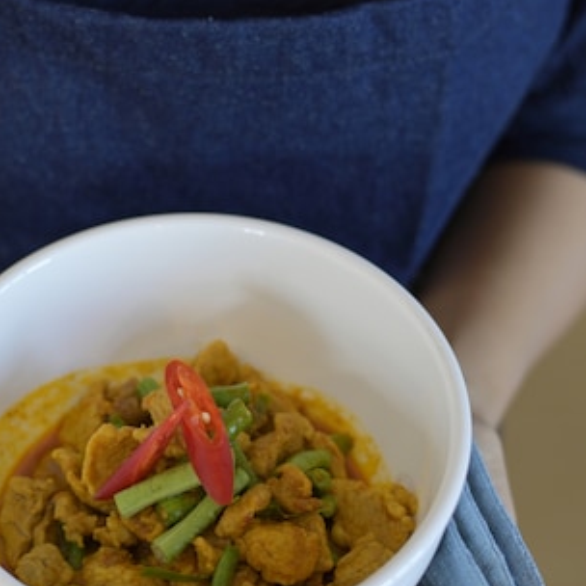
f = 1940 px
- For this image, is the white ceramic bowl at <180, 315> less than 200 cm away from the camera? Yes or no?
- yes
